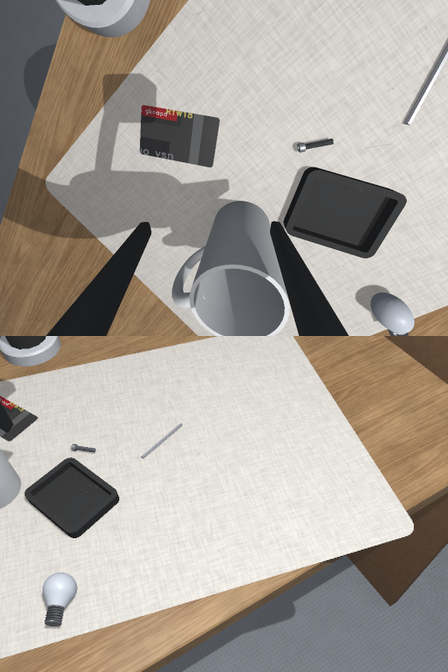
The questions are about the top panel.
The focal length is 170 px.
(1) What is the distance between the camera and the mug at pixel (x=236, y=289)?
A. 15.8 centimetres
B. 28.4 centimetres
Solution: A
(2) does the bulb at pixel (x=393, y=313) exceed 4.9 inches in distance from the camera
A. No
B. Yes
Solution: B
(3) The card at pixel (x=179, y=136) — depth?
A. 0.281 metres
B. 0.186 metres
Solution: B
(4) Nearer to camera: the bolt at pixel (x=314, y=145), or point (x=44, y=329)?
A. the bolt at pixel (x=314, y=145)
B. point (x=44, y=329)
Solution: A
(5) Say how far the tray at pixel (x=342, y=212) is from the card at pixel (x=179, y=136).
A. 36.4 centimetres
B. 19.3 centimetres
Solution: B
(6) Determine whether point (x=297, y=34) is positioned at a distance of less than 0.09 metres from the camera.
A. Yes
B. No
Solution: B
